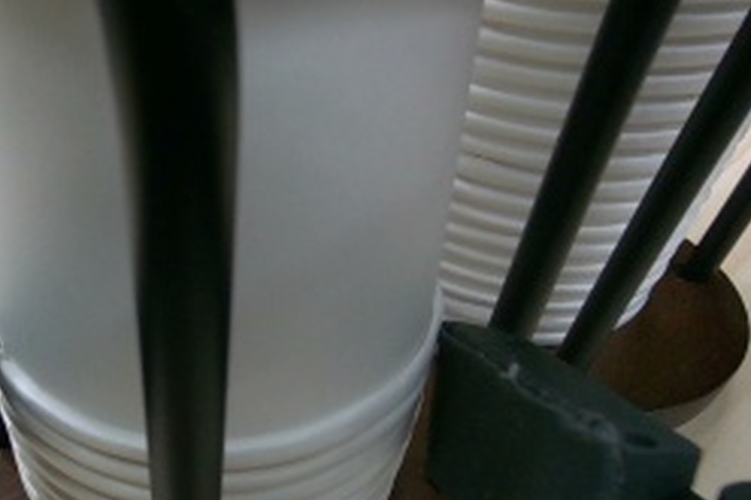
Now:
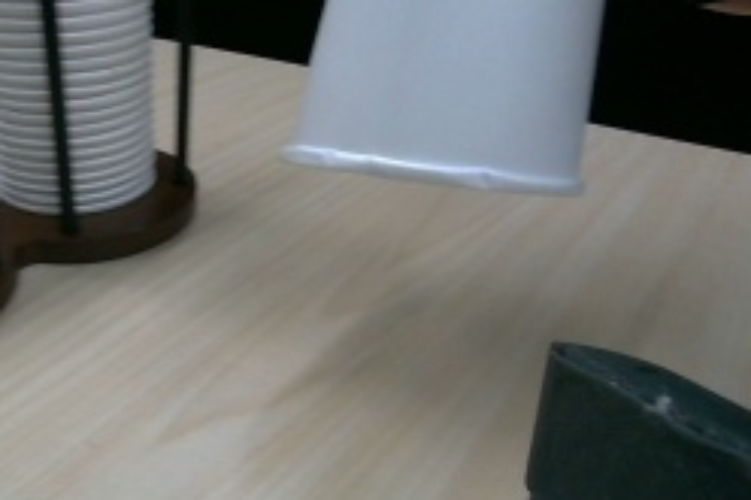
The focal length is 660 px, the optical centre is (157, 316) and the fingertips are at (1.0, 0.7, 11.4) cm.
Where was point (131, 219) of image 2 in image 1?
[662, 368]
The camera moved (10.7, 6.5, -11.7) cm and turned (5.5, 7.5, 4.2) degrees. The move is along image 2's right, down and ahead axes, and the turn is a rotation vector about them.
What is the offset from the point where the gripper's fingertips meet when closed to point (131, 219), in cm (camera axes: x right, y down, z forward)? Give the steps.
Match in image 1: (662, 368)
Lens distortion: small
With the camera's turn undone = (662, 368) rotated by (-5.5, -7.5, -4.2) degrees = (545, 394)
Disparity in x = 545 - 131 = 414 px
Pixels from centre = 545 - 157 = 388 px
Depth = (focal length * move right - pixels from centre * move ahead) / disparity = (660 * 10.7 - 388 * (-11.7)) / 414 = (7062 - (-4539.6)) / 414 = 11601.6 / 414 = 28.0 cm
Right of the camera = (x - centre x) * depth / focal length = (131 - 157) * 28.0 / 660 = -1.1 cm
Down from the camera = (y - centre y) * depth / focal length = (219 - 316) * 28.0 / 660 = -4.1 cm
Offset = (right, down, depth) - fingertips = (-1.1, -4.1, 28.0) - (1.0, 0.7, 11.4) = (-2.1, -4.8, 16.6) cm
If I closed now, would that point be between the fingertips? no
